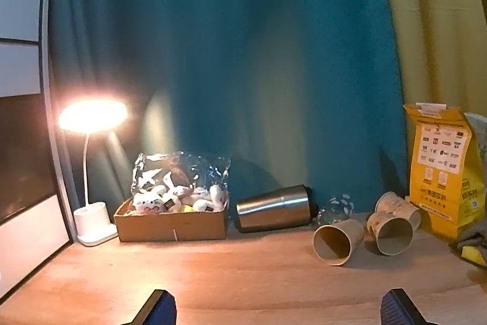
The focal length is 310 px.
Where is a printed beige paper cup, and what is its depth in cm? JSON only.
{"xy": [392, 231], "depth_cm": 54.3}
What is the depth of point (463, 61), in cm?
57.5
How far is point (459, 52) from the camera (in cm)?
56.6
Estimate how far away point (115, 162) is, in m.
0.67
